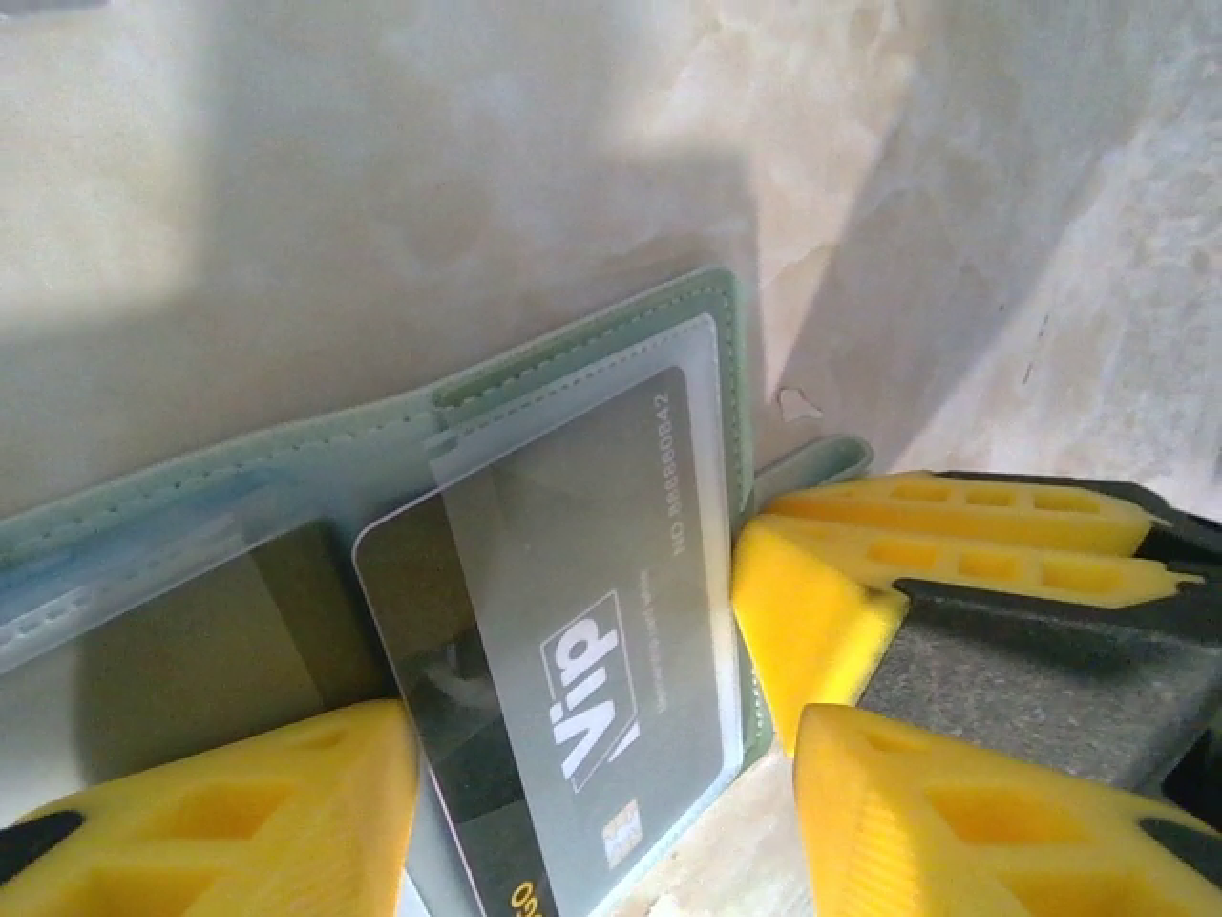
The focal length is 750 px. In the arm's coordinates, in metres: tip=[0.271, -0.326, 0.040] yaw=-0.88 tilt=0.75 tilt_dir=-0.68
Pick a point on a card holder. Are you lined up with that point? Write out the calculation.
Card holder: pixel (575, 373)
Going straight down, the gripper lands at: (528, 684)
Error right in the picture ≈ 0.013 m
Error up in the picture ≈ 0.041 m
Picture right, in the arm's axes = (cos(yaw), sin(yaw)) = (cos(-0.88), sin(-0.88)) = (0.637, -0.771)
Picture up, in the arm's axes = (-sin(yaw), cos(yaw)) = (0.771, 0.637)
Move = error right × picture right + error up × picture up = 0.013 × (0.637, -0.771) + 0.041 × (0.771, 0.637) = (0.040, 0.016) m
Goal = tip + move = (0.271, -0.326) + (0.040, 0.016) = (0.311, -0.310) m
Length of the move = √(0.040² + 0.016²) = 0.043 m
Lined up (within 0.02 m)? 0.043 ≥ 0.02, so no
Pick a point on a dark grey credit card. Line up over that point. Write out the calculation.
Dark grey credit card: pixel (575, 650)
Going straight down, the gripper lands at: (528, 684)
Error right in the picture ≈ 0.009 m
Error up in the picture ≈ 0.002 m
Picture right, in the arm's axes = (cos(yaw), sin(yaw)) = (cos(-0.88), sin(-0.88)) = (0.637, -0.771)
Picture up, in the arm's axes = (-sin(yaw), cos(yaw)) = (0.771, 0.637)
Move = error right × picture right + error up × picture up = 0.009 × (0.637, -0.771) + 0.002 × (0.771, 0.637) = (0.007, -0.006) m
Goal = tip + move = (0.271, -0.326) + (0.007, -0.006) = (0.278, -0.332) m
Length of the move = √(0.007² + (-0.006)²) = 0.009 m
Lined up before the move (within 0.02 m)? 0.009 < 0.02, so yes
